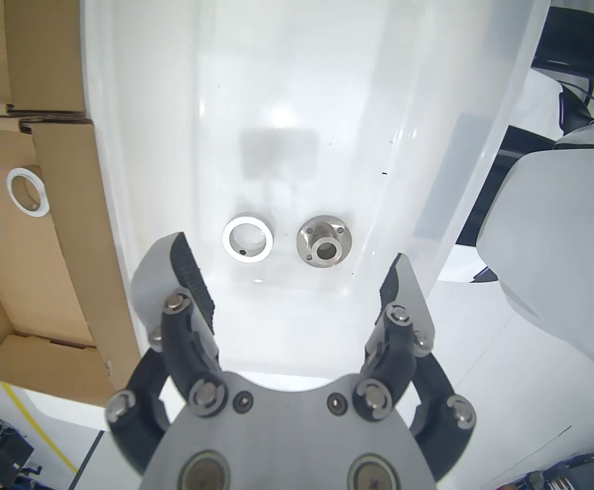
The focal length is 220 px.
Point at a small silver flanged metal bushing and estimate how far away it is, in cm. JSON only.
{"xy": [325, 240], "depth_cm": 20.7}
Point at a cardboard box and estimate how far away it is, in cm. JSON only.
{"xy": [67, 331], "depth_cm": 29.0}
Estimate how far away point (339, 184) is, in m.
0.21
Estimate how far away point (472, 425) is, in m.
0.06
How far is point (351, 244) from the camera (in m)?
0.23
